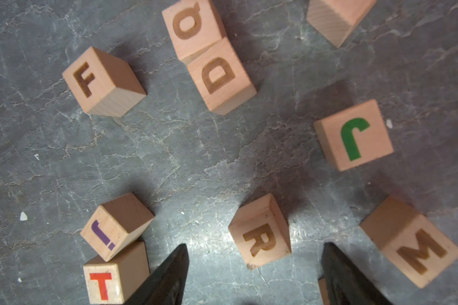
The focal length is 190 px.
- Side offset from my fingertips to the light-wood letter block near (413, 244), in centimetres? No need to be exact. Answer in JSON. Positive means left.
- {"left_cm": -9}
